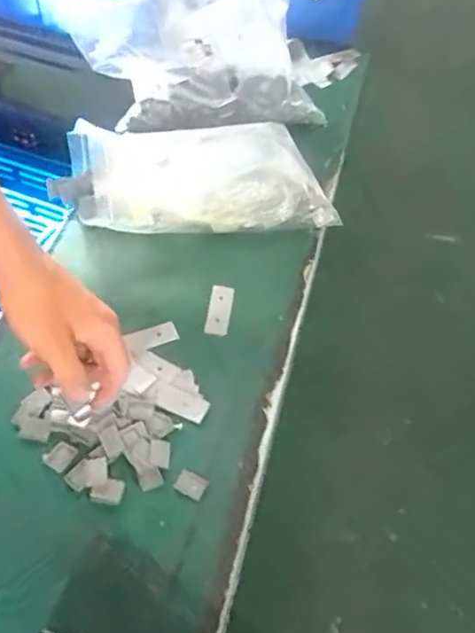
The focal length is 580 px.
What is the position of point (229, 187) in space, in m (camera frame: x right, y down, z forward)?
(-0.009, -0.146, 0.669)

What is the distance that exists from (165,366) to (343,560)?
0.541 metres

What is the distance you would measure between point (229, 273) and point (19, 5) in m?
0.577

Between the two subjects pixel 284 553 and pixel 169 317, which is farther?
pixel 284 553

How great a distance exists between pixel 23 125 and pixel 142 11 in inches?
11.77

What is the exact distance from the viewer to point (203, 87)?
29.39 inches

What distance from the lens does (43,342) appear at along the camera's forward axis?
421 mm

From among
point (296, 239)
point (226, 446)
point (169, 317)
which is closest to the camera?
point (226, 446)

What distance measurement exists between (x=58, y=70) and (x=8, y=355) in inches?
22.35

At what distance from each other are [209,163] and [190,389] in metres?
0.285

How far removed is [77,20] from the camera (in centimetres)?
84.9

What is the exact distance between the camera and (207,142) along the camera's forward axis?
69.8cm

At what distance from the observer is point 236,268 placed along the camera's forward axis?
2.093 feet

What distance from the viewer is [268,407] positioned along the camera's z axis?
53.9 cm

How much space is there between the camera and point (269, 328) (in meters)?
0.597

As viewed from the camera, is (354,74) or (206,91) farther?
(354,74)

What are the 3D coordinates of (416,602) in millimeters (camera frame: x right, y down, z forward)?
(267, 427, 855)

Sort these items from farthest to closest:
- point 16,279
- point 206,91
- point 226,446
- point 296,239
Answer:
point 206,91 → point 296,239 → point 226,446 → point 16,279

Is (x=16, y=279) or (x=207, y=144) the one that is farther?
(x=207, y=144)

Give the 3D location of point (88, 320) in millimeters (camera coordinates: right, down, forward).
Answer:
(-110, 3, 432)

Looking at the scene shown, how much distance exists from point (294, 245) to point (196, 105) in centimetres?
23.8

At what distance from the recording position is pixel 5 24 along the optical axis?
0.911 meters

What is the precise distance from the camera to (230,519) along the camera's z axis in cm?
47.4
